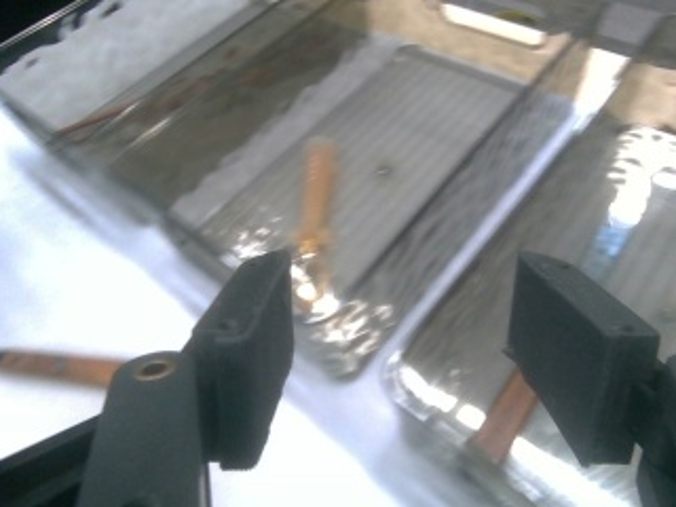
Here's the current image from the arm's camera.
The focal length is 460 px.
The spot at pixel (267, 53) and the spot at pixel (527, 402): which one is nearer to the camera?
The spot at pixel (527, 402)
Estimate, in the real 3D scene, the distance from the spot at pixel (503, 72) to the spot at pixel (159, 216). In centimeters, please.
27.0 cm
what is distance of the spot at pixel (503, 72) to the camera
In centimeters, please.
34.2 cm
Which is closer: the spot at pixel (393, 275), the spot at pixel (463, 108)?
The spot at pixel (393, 275)
Find the difference in distance from the camera, the spot at pixel (218, 233) versus the spot at pixel (159, 216). In centimeters, please.
7.5 cm
